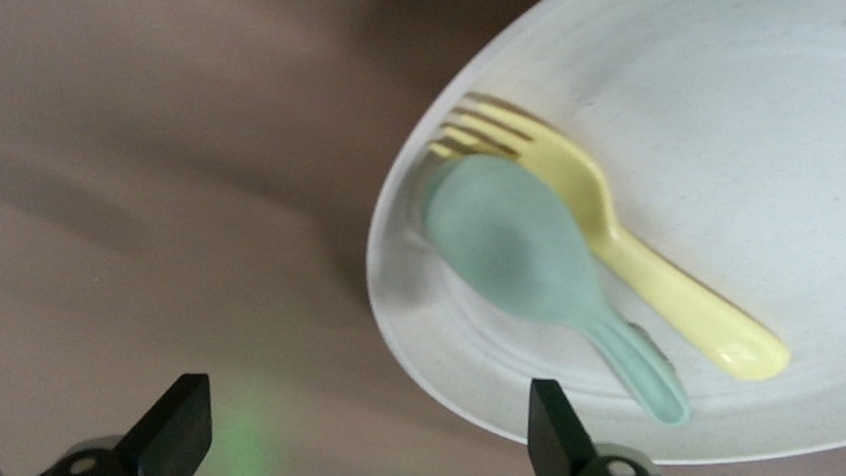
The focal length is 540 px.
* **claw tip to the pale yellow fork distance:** 9 centimetres.
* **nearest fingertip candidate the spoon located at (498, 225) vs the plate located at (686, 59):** The spoon.
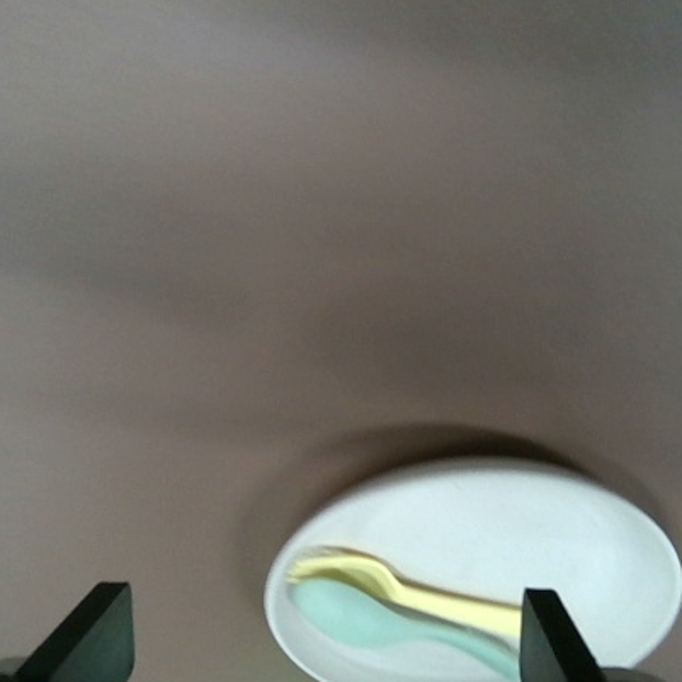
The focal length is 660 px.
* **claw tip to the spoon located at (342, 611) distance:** 18 centimetres.
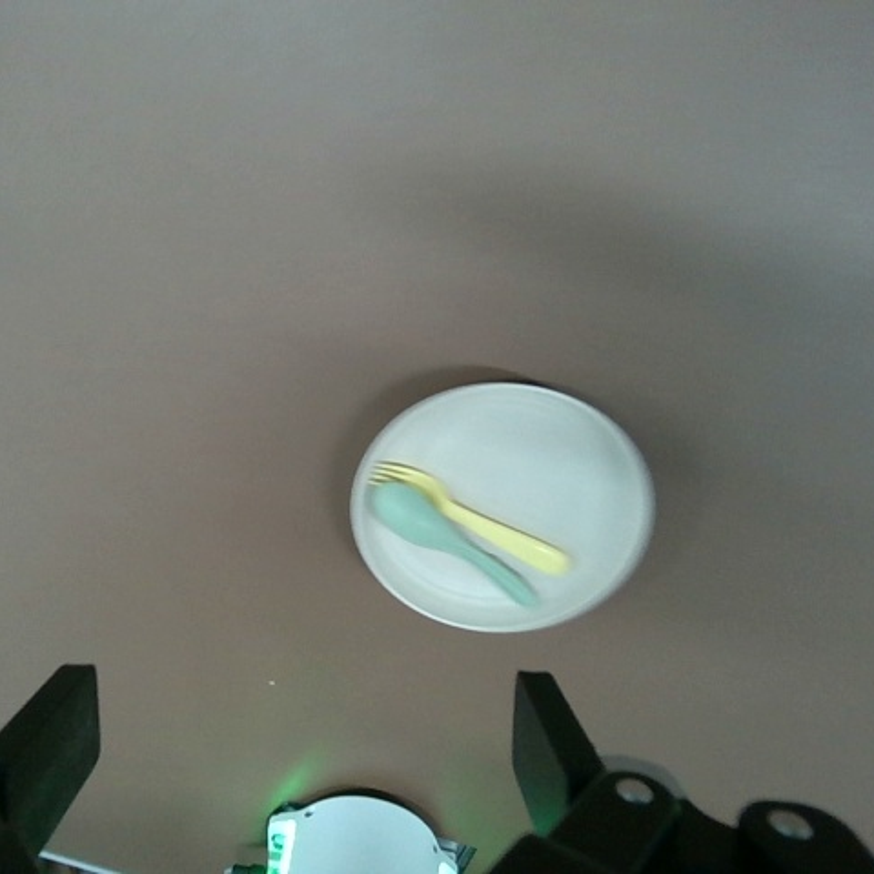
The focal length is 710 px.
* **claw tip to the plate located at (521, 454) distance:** 36 centimetres.
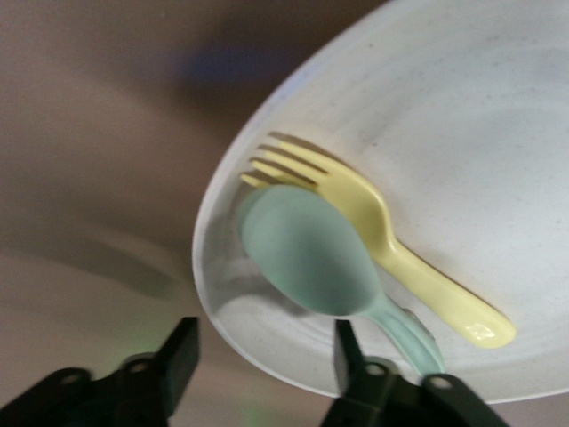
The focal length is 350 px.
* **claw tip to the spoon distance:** 7 centimetres.
